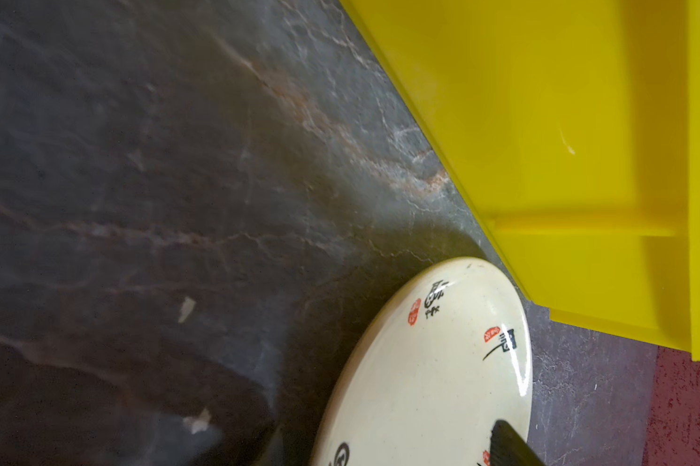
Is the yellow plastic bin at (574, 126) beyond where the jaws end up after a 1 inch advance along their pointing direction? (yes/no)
Yes.

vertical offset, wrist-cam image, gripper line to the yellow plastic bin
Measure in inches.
3.1 up

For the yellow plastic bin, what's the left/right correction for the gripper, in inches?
2.4 to the right

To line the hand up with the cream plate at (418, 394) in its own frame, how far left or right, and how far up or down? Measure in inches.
0.6 to the right; 1.1 down

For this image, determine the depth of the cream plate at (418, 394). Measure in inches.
5.6

